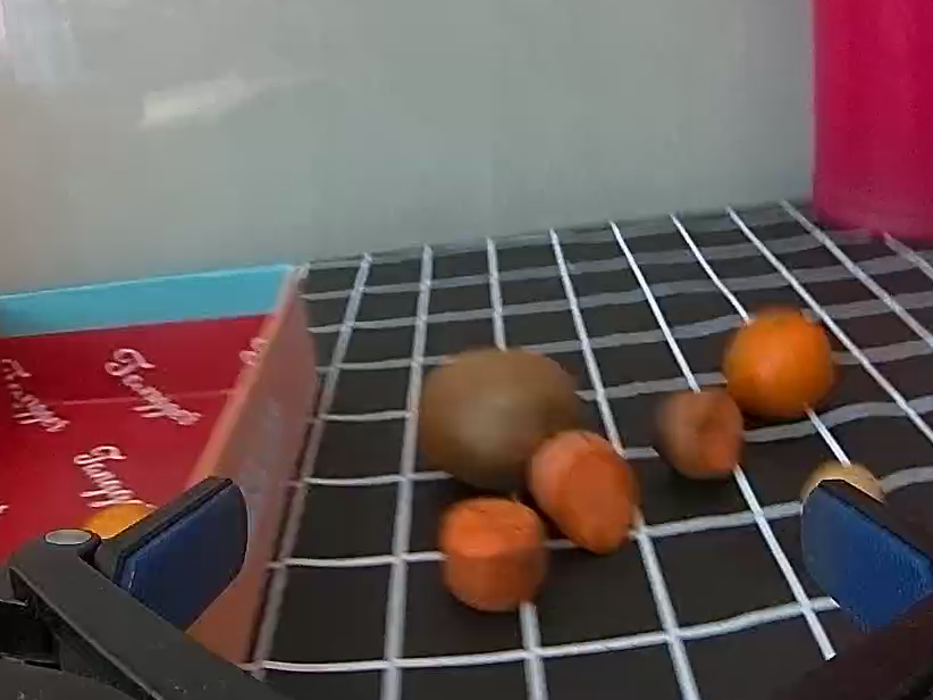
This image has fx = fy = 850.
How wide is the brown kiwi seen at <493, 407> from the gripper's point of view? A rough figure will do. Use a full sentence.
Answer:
To grasp the brown kiwi seen at <493, 407>, the gripper must open about 5 centimeters.
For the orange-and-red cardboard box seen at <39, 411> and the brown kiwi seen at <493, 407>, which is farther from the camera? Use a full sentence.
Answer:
Of the orange-and-red cardboard box seen at <39, 411> and the brown kiwi seen at <493, 407>, the one with the larger depth is the orange-and-red cardboard box.
